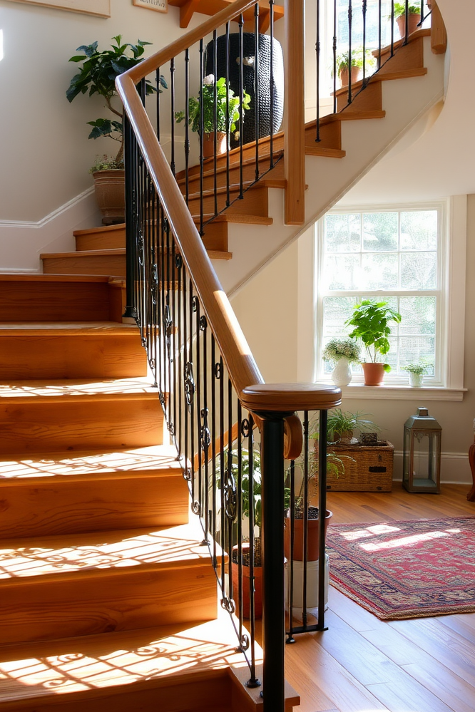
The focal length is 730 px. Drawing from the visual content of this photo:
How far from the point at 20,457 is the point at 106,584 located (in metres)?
0.67

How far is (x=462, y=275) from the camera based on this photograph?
6031 mm

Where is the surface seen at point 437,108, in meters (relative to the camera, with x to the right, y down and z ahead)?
(1.04, -1.29, 3.88)

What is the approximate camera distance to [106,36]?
197 inches

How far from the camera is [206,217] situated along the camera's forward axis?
12.0 feet

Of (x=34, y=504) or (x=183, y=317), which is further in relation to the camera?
(x=183, y=317)

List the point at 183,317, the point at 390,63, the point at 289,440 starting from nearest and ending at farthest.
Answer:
the point at 289,440 → the point at 183,317 → the point at 390,63

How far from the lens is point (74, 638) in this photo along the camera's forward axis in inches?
78.2

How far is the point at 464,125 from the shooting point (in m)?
4.03

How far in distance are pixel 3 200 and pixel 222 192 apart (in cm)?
173

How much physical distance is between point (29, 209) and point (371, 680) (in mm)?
3510

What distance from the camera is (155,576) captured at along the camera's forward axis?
2.03 m

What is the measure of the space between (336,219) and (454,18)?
11.3 ft

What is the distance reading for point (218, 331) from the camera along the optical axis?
197cm

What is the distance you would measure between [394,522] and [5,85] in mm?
3784

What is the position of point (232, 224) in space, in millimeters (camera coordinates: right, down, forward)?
(-27, -633, 3518)

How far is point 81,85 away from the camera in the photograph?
4603 millimetres

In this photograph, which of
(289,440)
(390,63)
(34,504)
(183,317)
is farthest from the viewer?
(390,63)

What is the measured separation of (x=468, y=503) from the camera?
5.40 metres

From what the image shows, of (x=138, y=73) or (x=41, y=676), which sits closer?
(x=41, y=676)

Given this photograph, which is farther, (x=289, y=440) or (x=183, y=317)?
(x=183, y=317)

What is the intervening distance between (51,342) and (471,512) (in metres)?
3.44

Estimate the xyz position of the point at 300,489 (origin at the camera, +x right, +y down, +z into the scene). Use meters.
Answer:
(0.41, 0.88, 4.86)
